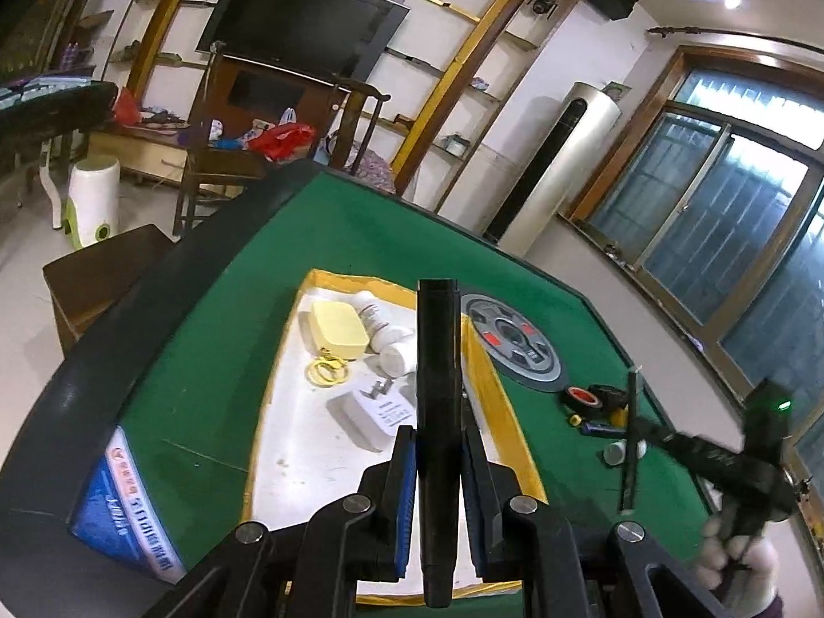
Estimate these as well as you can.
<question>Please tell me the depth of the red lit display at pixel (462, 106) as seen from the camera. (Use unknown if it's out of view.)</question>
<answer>unknown</answer>
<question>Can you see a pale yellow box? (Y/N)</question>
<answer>Y.</answer>
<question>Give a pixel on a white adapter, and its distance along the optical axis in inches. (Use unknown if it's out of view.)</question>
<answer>(365, 414), 9.5 inches</answer>
